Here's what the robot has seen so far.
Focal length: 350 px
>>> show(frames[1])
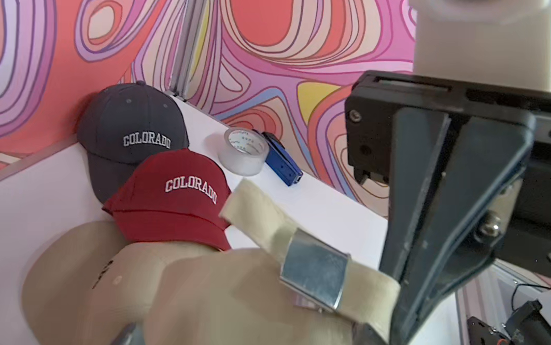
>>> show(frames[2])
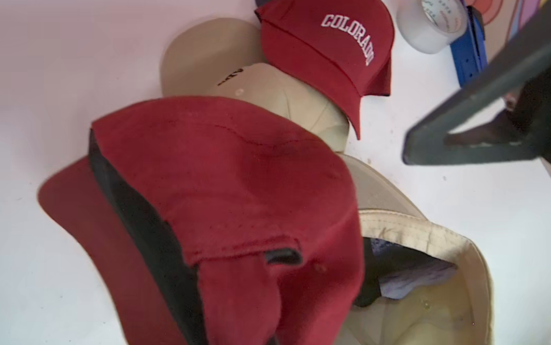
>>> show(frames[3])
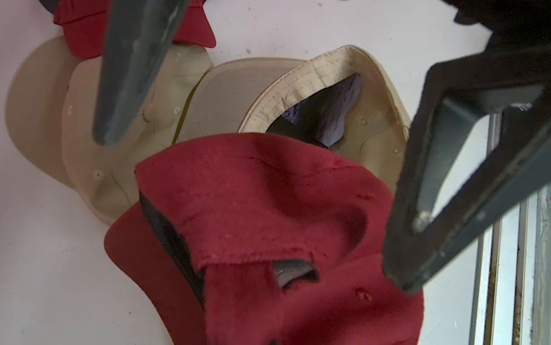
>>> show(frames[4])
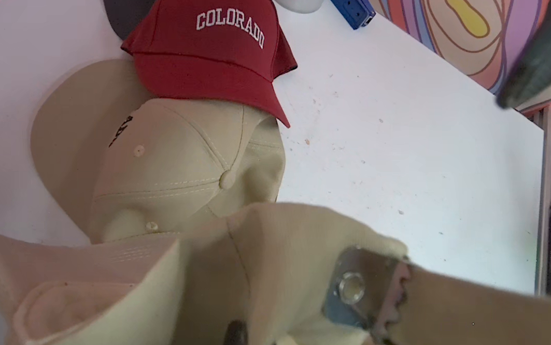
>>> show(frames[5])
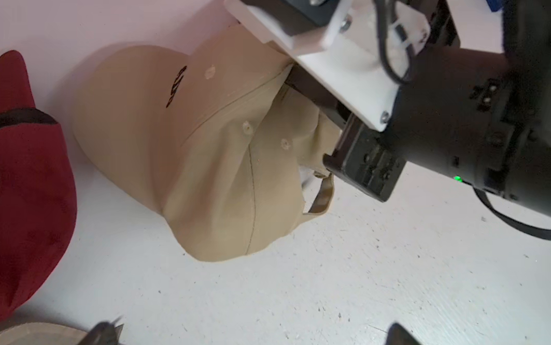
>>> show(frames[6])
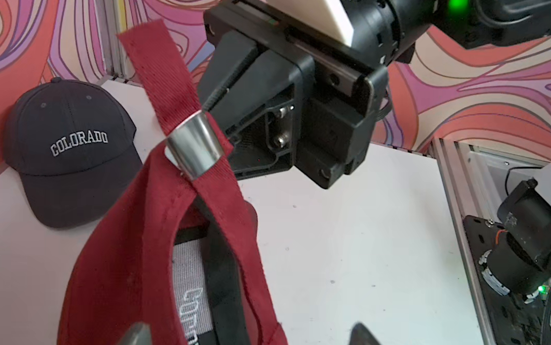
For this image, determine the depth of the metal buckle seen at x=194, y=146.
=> about 13.8 centimeters
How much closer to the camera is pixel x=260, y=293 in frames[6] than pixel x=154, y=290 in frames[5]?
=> 15.5 centimeters
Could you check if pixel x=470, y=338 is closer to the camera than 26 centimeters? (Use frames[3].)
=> no
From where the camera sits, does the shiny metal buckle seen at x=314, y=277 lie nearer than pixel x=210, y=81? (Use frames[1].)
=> yes
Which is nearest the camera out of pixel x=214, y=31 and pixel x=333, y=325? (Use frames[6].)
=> pixel x=214, y=31
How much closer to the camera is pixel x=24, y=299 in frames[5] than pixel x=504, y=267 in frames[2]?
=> 27.8 centimeters
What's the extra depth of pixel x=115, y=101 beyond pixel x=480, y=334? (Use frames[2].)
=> about 6.1 centimeters
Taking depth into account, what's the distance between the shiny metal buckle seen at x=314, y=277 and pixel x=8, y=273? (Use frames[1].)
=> about 43.7 centimeters
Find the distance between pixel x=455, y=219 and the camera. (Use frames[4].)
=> about 46.5 centimeters
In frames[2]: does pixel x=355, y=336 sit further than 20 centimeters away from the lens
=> yes
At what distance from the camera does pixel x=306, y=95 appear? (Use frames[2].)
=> about 35.0 centimeters
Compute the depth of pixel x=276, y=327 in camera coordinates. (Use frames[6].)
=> about 16.7 centimeters
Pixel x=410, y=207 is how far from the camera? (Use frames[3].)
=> about 11.5 centimeters
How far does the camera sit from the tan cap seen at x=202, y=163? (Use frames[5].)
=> about 22.5 centimeters
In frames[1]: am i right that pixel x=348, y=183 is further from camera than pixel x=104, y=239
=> yes
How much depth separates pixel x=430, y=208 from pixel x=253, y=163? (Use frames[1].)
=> about 56.8 centimeters
